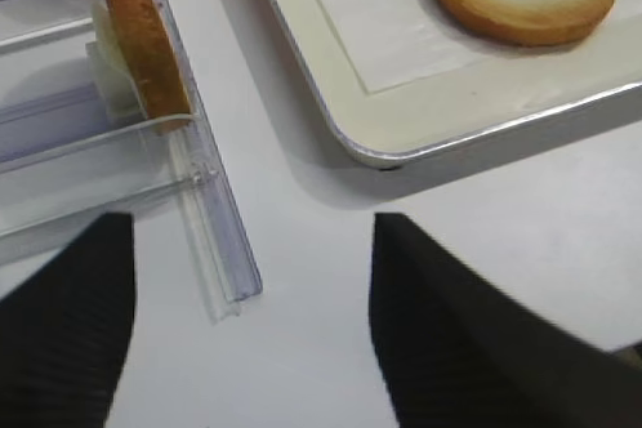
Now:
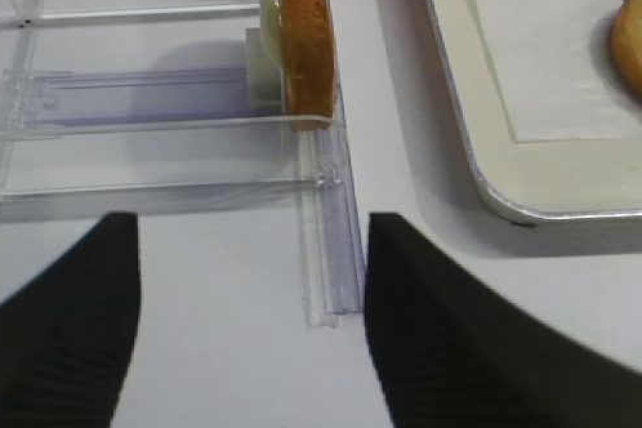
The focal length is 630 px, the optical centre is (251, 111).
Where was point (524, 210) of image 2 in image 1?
[384, 156]
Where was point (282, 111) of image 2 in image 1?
[144, 117]
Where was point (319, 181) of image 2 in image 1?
[195, 177]
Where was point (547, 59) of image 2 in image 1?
[380, 11]
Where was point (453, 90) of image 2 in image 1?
[301, 59]
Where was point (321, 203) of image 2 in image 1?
[202, 197]
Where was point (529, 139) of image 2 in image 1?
[379, 89]
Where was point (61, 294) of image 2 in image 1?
on the gripper
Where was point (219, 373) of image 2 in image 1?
[134, 394]
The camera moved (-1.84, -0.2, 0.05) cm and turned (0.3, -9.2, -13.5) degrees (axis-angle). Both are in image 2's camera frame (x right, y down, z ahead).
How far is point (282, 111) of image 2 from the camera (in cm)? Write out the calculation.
Same point in image 1: (144, 117)
Lens distortion: small
With the camera's turn undone = (144, 117) rotated by (-0.3, 9.2, 13.5) degrees = (246, 107)
Parallax in x = 246 − 282 = -36 px
Pixels from centre = 246 − 251 = -5 px
Depth = (focal length × move right − pixels from centre × move ahead) / parallax = (630 × (-1.84) − (-5) × 0.05) / (-36) = (-1159.2 − (-0.25)) / (-36) = -1158.95 / (-36) = 32.2 cm
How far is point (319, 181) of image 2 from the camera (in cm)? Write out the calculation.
Same point in image 1: (195, 177)
Lens distortion: small
With the camera's turn undone = (195, 177) rotated by (-0.3, 9.2, 13.5) degrees = (281, 177)
Parallax in x = 281 − 319 = -38 px
Pixels from centre = 281 − 251 = 30 px
Depth = (focal length × move right − pixels from centre × move ahead) / parallax = (630 × (-1.84) − 30 × 0.05) / (-38) = (-1159.2 − 1.5) / (-38) = -1160.7 / (-38) = 30.5 cm
